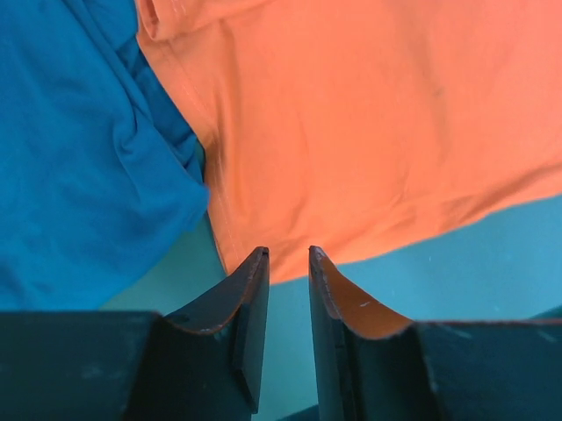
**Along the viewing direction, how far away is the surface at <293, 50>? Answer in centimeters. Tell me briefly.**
The camera is 22.6 cm from the surface at <293, 50>.

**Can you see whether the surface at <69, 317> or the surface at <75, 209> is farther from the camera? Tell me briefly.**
The surface at <75, 209> is further away.

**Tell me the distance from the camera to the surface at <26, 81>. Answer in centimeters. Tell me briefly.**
Maybe 20.2 cm.

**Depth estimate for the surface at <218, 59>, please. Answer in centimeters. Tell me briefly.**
It's roughly 21.3 cm from the lens.

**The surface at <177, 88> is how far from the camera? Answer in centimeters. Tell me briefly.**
The depth is 21.3 cm.

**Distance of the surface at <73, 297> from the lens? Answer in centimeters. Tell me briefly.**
Approximately 22.7 cm.

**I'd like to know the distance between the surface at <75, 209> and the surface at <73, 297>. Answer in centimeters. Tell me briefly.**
My estimate is 6.1 cm.

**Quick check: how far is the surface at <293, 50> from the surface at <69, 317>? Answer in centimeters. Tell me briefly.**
It's about 22.6 cm.

